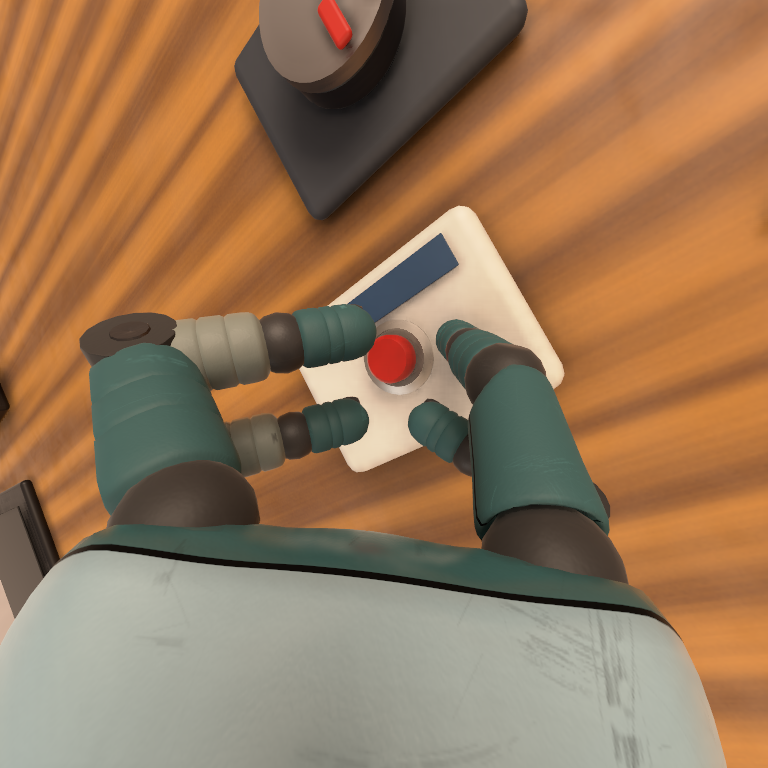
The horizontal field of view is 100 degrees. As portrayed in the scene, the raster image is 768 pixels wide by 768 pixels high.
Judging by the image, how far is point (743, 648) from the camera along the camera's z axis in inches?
5.52

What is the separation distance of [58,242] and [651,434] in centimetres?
50.7

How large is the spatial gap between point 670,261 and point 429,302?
98 millimetres

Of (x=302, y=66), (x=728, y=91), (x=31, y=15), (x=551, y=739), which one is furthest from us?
(x=31, y=15)

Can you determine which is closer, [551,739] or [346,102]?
[551,739]

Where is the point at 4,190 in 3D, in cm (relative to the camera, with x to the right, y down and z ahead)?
(-41.6, -21.2, 35.4)

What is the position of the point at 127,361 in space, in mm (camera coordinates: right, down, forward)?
(-48, -4, 61)

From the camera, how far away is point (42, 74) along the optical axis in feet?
0.960

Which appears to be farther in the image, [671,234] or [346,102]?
[346,102]

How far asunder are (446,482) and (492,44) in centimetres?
20.7

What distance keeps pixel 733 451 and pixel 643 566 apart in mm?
65

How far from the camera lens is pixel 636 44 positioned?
12.6 centimetres

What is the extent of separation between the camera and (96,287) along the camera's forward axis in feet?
1.008

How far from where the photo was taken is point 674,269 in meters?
0.131

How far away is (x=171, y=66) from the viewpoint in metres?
0.227

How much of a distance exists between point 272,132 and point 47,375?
1.325ft

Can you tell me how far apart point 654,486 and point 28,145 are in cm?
57.9

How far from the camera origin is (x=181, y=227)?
247mm

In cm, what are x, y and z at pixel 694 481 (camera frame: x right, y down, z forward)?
(13.3, 4.2, 13.9)

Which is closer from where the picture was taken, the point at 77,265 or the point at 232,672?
the point at 232,672

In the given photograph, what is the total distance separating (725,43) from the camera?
116mm

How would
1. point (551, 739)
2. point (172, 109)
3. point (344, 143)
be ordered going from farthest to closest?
point (172, 109), point (344, 143), point (551, 739)

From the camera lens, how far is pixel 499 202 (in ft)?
0.505
